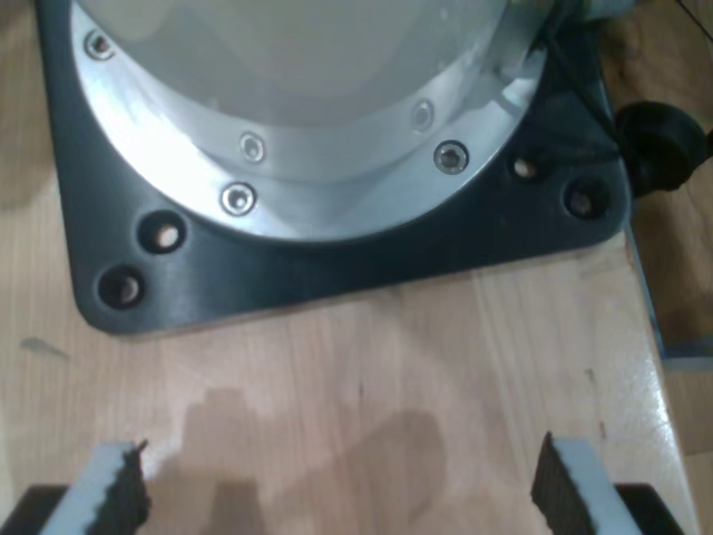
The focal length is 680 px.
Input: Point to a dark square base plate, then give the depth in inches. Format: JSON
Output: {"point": [335, 262], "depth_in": 6.9}
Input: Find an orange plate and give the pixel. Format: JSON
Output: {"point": null}
